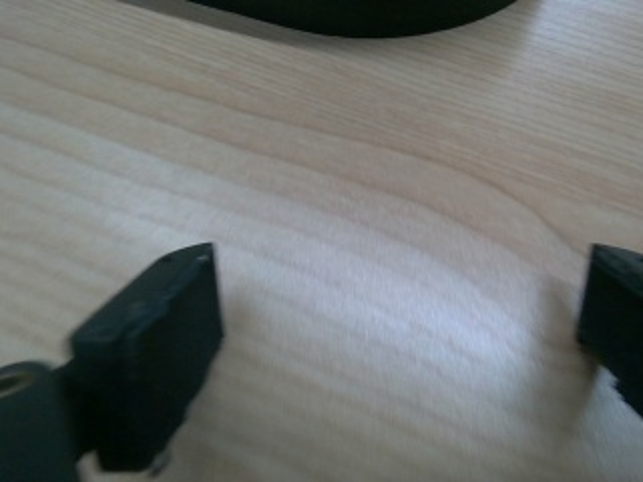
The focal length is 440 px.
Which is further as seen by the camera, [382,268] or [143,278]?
[382,268]

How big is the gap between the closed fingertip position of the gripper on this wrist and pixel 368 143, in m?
0.04

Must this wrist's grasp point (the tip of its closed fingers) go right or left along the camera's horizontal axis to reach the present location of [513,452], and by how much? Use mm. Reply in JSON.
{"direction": "right", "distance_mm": 21}

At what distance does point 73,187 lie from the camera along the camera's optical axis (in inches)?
4.89

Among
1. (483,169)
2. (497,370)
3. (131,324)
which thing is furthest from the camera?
(483,169)

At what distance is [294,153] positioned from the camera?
0.12 meters

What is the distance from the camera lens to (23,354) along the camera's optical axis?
4.21 inches

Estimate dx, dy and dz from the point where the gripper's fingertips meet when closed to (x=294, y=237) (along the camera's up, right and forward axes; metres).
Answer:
(0.007, -0.026, 0.001)

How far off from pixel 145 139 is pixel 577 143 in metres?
0.12

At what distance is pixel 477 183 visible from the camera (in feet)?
0.37

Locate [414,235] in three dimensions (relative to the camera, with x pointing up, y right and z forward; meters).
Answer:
(0.001, 0.024, 0.109)

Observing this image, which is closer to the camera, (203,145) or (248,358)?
(248,358)

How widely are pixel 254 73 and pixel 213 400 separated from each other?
0.09 meters

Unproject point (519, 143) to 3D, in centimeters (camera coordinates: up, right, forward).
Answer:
(2.7, 5.5, 11.7)

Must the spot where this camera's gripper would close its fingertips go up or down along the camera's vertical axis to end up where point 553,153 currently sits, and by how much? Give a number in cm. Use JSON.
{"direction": "up", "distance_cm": 3.1}

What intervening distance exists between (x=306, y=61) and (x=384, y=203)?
0.179 feet

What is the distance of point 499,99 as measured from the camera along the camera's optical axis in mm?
123

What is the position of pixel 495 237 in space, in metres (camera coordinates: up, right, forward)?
(0.001, 0.044, 0.107)

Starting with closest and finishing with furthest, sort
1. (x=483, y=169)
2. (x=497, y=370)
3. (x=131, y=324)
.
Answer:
(x=131, y=324) < (x=497, y=370) < (x=483, y=169)

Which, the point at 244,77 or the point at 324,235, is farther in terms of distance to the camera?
the point at 244,77

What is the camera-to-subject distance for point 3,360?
0.11 m

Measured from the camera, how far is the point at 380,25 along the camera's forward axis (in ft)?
0.43

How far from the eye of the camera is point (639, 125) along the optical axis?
11.5 cm

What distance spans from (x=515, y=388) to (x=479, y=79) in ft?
0.29

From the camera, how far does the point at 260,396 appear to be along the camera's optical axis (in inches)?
3.86

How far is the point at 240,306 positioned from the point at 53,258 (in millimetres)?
50

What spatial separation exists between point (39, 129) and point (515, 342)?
0.14 m
